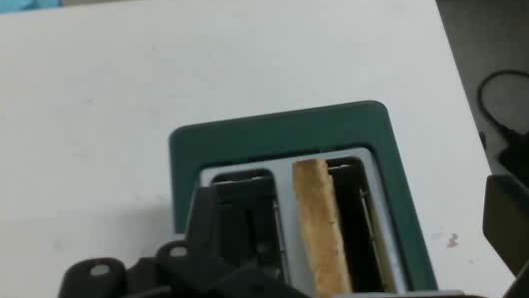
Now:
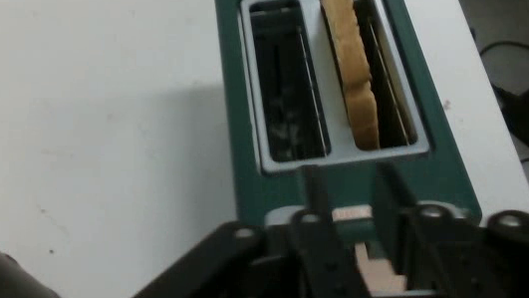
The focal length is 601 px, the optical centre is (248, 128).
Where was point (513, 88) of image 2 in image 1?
[517, 125]
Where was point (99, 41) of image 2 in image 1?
[47, 138]
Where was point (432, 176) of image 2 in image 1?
out of view
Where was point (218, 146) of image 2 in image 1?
hidden
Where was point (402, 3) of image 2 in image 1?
[405, 182]
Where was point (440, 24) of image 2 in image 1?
[446, 127]
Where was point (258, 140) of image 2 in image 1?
out of view
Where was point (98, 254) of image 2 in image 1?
out of view
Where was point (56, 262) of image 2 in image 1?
out of view
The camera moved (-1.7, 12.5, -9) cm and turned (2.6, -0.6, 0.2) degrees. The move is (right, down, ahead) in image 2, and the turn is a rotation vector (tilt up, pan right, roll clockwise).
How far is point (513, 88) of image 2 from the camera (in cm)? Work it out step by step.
In image 1: (517, 125)
Lens distortion: small
Corrected for the turn = (517, 125) rotated by (-2.6, 0.6, -0.2) degrees = (525, 151)
Parallax in y = 151 - 88 = 63 px
Pixels from centre = 151 - 128 = 23 px
Depth = (focal length * move down - pixels from centre * move ahead) / parallax = (601 * 12.5 - 23 * (-9)) / 63 = (7512.5 - (-207)) / 63 = 7719.5 / 63 = 122.5 cm
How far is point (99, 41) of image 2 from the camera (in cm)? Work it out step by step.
In image 1: (47, 138)
Lens distortion: small
Corrected for the turn = (47, 138) rotated by (-2.6, 0.6, -0.2) degrees = (54, 166)
Parallax in y = 166 - 41 = 125 px
Pixels from centre = 166 - 128 = 38 px
Depth = (focal length * move down - pixels from centre * move ahead) / parallax = (601 * 12.5 - 38 * (-9)) / 125 = (7512.5 - (-342)) / 125 = 7854.5 / 125 = 62.8 cm
